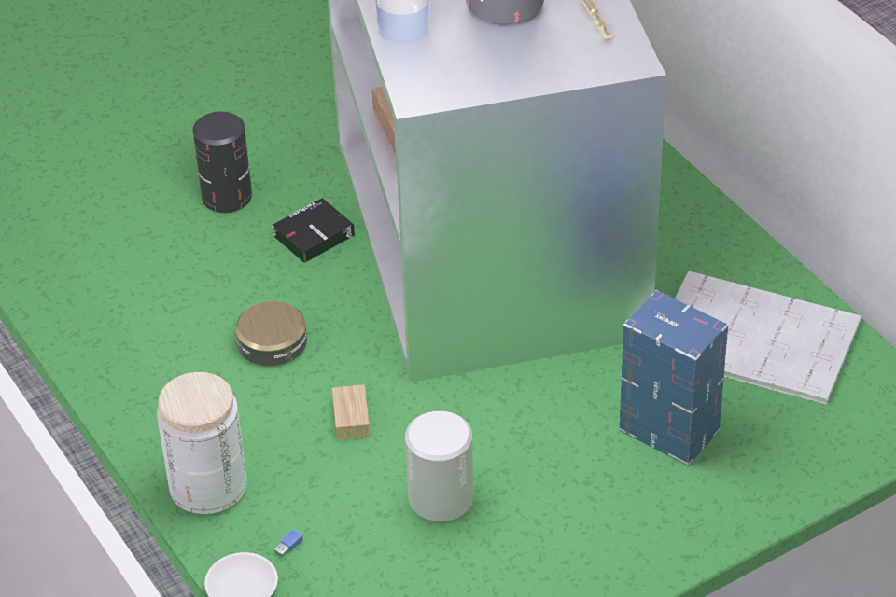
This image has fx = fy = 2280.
**Depth of the jar located at column 202, row 443 from the viewer?**
approx. 2.49 m

**Check: the book located at column 775, row 336 nearer than 1.4 m to camera?**
nope

**From this vantage point, how far off is the spot at column 239, row 171?**
approx. 2.90 m

**Distance of the spot at column 143, row 530 from the lens?**
approx. 3.78 m

**How distant is the jar located at column 202, row 443 from the box located at column 313, row 229?**
approx. 0.48 m

